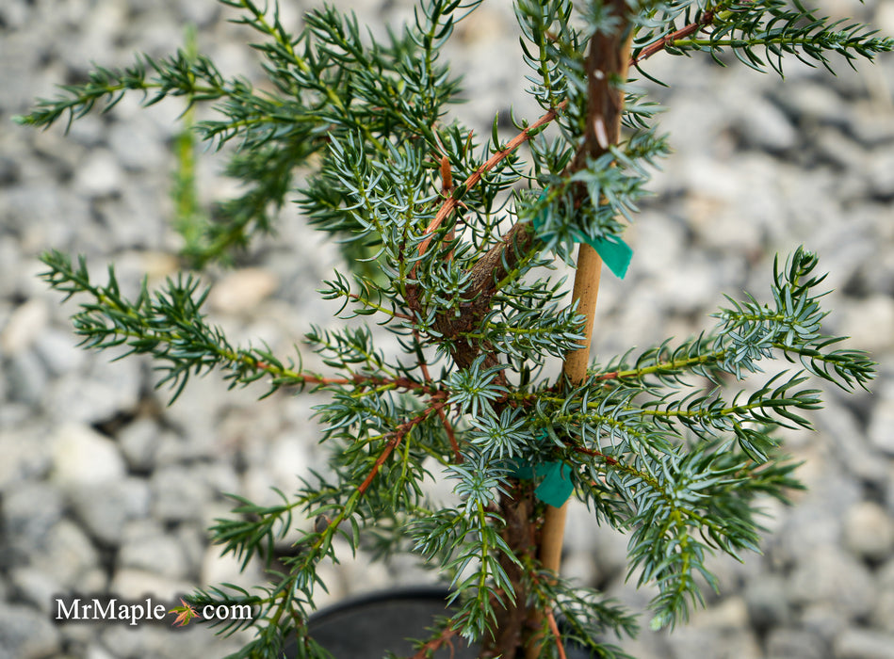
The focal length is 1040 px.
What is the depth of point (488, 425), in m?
0.415
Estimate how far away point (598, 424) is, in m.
0.414
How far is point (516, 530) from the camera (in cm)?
48.8
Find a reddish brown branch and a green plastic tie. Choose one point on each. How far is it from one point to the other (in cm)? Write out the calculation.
Reddish brown branch: pixel (485, 169), depth: about 40.5 cm
Green plastic tie: pixel (604, 249), depth: about 39.4 cm
Offset across the image: about 5.5 cm
Depth offset = 40.5 - 39.4 = 1.1 cm
Distance = sqrt(offset across the image^2 + depth offset^2) = sqrt(5.5^2 + 1.1^2) = 5.6 cm
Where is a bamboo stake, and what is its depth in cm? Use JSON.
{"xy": [574, 376], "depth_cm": 44.5}
